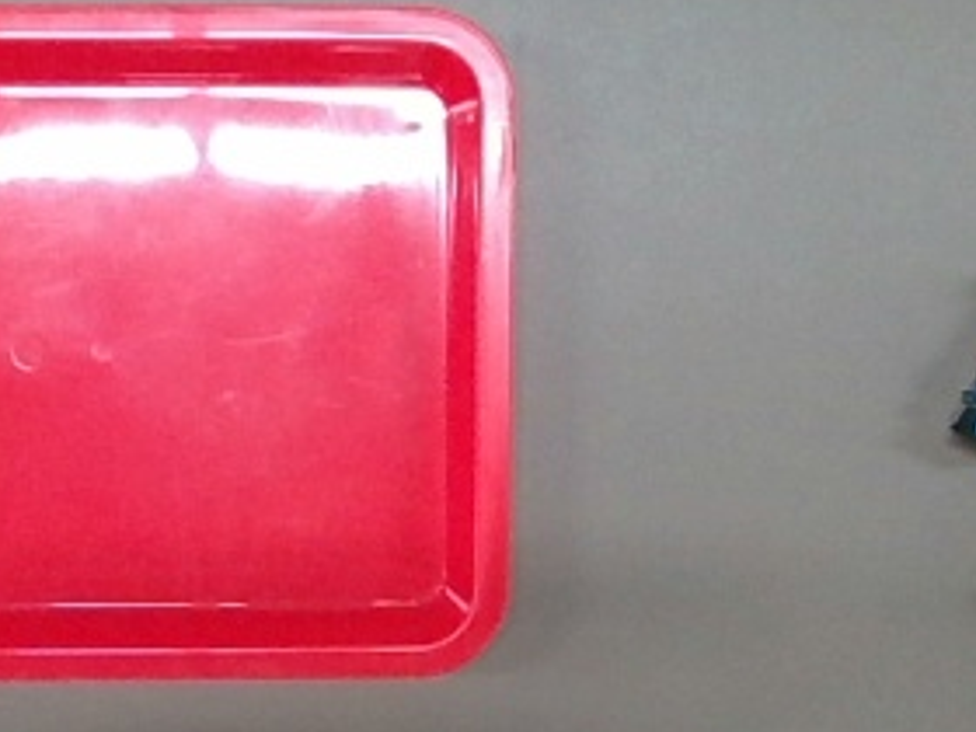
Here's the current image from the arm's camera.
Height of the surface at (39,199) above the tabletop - 0.0 inches
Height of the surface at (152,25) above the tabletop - 1.2 inches
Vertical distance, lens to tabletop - 22.2 inches
